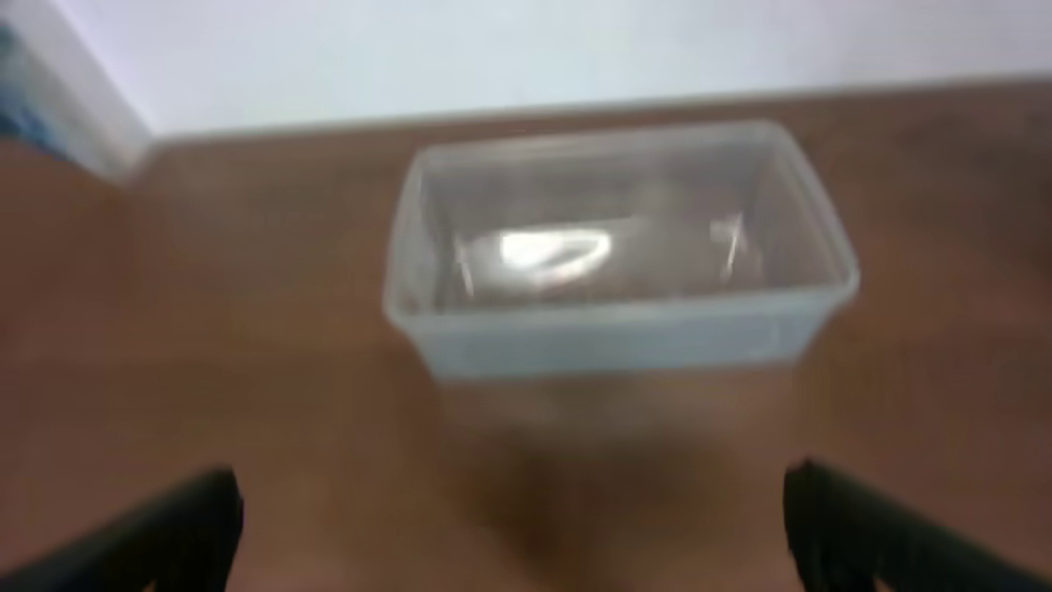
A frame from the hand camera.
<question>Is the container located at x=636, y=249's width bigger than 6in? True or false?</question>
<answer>True.</answer>
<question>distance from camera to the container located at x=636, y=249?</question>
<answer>0.511m.</answer>
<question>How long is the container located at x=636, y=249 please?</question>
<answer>0.326m.</answer>
